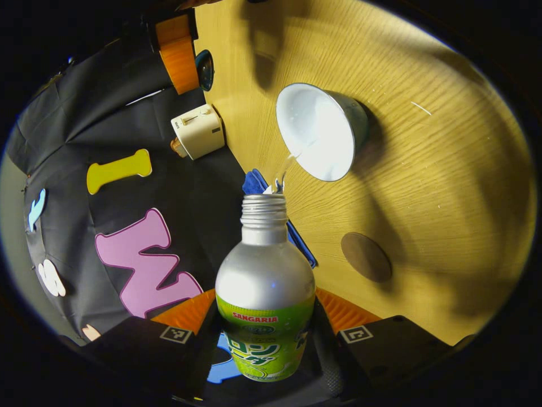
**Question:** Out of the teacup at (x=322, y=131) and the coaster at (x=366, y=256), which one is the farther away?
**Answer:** the coaster

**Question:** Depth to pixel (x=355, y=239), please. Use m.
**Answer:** approx. 0.255 meters

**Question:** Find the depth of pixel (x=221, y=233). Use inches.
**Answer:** approx. 19.5 inches

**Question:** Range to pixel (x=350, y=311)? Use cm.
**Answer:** approx. 8.5 centimeters

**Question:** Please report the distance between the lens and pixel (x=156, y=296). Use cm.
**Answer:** approx. 34.8 centimeters

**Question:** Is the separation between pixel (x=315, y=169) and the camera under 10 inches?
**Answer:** yes

